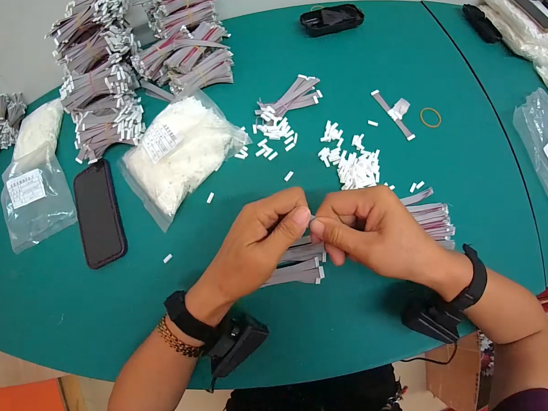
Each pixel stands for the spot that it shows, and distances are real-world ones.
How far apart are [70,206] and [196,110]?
0.857ft

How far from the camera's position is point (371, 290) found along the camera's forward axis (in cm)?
29.2

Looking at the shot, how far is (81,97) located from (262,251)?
362mm

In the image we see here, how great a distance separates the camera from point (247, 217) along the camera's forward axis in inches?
9.06

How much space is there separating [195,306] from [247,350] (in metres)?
0.071

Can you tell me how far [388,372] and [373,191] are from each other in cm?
40.5

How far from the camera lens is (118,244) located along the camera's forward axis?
13.20 inches

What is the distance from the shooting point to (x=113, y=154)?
37.6cm

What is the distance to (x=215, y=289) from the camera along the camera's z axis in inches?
8.91

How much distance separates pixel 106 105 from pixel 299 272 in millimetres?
380

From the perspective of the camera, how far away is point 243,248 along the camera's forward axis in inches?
8.53

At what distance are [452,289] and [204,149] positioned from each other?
0.324 meters

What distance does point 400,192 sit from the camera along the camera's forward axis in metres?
0.323

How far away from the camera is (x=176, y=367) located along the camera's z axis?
23.1 cm

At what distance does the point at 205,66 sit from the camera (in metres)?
0.366

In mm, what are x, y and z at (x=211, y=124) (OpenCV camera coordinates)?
(-83, -109, 356)

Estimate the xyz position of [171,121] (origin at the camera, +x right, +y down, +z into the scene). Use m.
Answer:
(-0.139, -0.114, 0.351)

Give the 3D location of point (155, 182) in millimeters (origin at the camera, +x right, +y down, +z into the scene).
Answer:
(-145, -28, 321)
